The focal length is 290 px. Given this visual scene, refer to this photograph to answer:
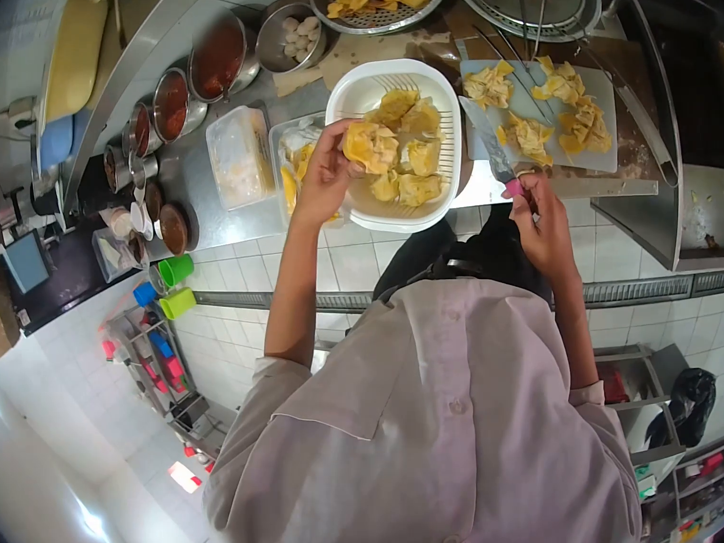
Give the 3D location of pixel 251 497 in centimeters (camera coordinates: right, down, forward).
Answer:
(-8.9, 18.4, 17.1)

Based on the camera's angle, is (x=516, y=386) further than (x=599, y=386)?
No

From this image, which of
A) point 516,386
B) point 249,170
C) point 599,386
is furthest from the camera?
point 249,170

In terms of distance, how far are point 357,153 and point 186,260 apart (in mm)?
2633

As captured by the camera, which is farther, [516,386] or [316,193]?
[316,193]

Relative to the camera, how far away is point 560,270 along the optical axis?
310 millimetres

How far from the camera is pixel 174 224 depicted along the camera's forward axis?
3.029 feet

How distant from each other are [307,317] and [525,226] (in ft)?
1.097

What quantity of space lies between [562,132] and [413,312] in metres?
0.394

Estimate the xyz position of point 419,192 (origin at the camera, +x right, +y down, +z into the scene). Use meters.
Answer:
(0.100, -0.138, 0.490)

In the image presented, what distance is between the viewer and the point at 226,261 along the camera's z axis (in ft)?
7.150

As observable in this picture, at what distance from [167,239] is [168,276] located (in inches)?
57.06

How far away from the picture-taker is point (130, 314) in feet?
9.593

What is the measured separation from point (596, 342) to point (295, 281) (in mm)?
1216

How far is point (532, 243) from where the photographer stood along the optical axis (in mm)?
324

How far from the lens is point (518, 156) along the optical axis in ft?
1.414

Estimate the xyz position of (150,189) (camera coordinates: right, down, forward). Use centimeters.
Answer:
(-88.7, -33.8, 95.3)

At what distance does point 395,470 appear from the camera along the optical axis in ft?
0.562

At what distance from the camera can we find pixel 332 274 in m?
1.764

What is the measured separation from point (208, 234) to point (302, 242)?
64.3 centimetres

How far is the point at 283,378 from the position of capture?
0.344 m

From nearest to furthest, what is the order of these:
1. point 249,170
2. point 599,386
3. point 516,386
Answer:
point 516,386 < point 599,386 < point 249,170
